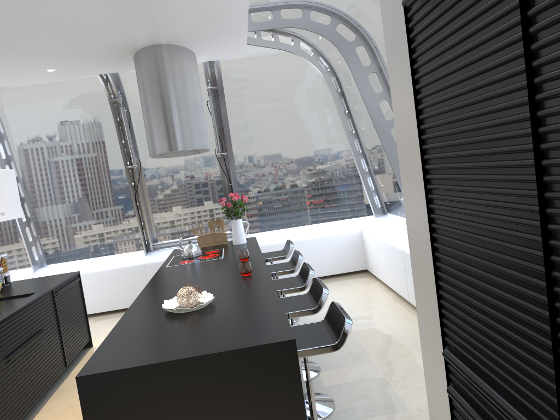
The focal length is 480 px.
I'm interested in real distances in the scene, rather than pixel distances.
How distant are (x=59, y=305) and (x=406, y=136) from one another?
402 centimetres

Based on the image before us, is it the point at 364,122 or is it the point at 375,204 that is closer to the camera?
the point at 364,122

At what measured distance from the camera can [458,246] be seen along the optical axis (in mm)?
1371

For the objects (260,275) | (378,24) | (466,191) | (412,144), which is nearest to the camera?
(466,191)

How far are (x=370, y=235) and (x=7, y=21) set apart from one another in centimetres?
466

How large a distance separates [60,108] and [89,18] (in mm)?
3151

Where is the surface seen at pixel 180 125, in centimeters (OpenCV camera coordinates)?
(-91, -77, 444)

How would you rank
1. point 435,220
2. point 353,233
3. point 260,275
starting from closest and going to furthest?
point 435,220
point 260,275
point 353,233

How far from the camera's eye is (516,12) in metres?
0.94

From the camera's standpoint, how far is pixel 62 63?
4531mm

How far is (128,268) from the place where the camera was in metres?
6.61

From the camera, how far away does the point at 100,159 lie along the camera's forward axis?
6585 millimetres

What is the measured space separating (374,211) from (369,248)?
0.81 meters

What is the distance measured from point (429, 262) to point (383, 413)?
6.18 feet

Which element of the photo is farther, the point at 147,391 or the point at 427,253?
the point at 147,391

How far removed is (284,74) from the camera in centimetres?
647

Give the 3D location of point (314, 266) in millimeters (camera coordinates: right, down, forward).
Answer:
(491, 800, 6854)

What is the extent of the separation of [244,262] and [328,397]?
1.19 meters

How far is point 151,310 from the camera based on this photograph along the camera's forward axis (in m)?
3.14

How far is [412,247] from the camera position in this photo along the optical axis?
1777mm

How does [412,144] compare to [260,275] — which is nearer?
[412,144]

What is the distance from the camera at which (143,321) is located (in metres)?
2.93

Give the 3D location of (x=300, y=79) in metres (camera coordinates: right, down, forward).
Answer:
(0.28, -1.76, 6.55)
